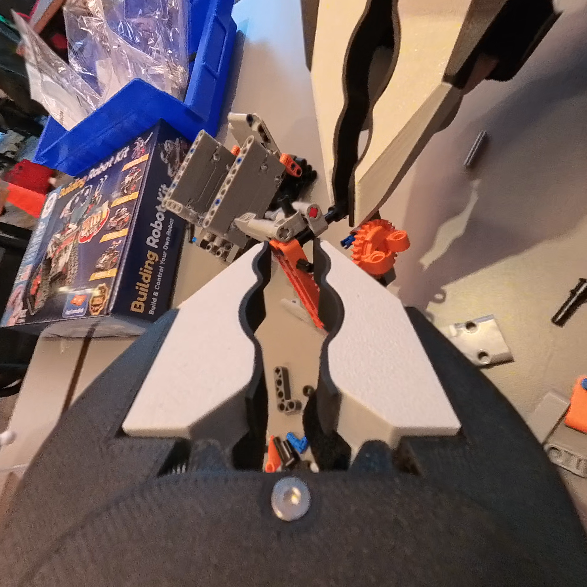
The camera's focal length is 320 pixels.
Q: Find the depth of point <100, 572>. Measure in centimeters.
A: It's roughly 4.4 centimeters from the lens.
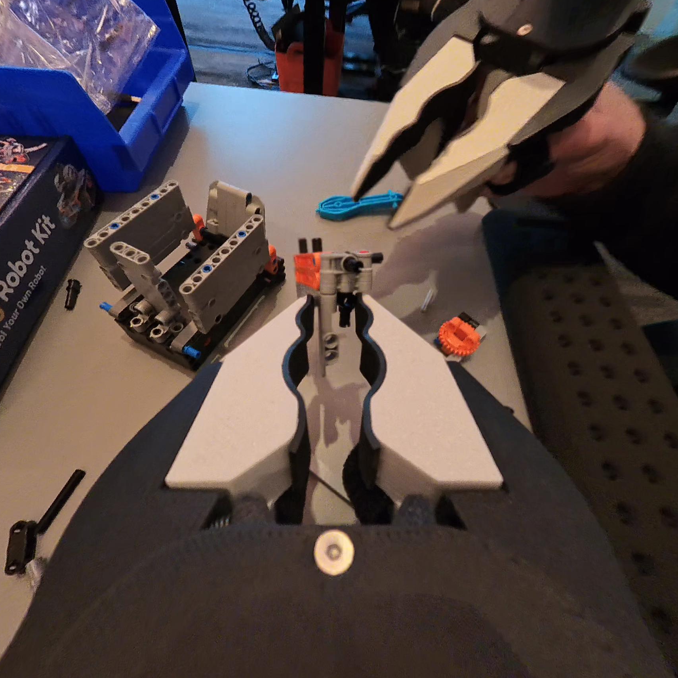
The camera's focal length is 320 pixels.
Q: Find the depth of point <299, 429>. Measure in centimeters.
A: It's roughly 7.4 centimeters from the lens.
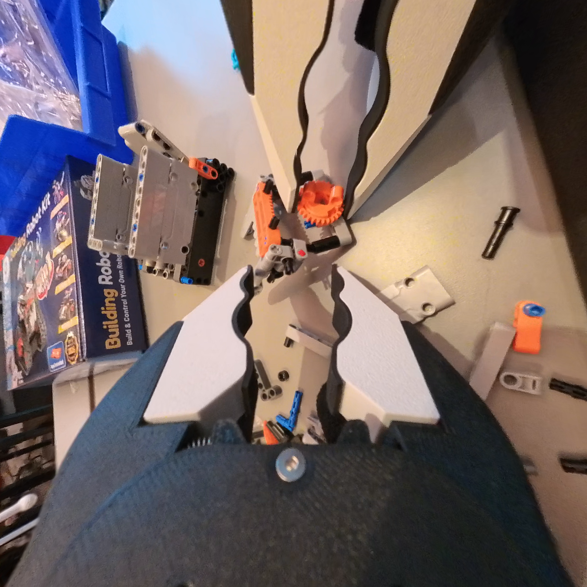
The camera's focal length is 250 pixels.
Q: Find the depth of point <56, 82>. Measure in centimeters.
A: It's roughly 29.3 centimeters from the lens.
